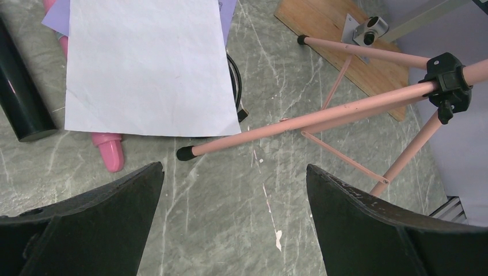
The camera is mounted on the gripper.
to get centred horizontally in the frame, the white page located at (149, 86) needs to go right.
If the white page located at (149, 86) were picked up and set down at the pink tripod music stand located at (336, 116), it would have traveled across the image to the right.
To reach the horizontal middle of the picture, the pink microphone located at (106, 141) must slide right.
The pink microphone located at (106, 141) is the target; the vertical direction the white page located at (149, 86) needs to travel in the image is down.
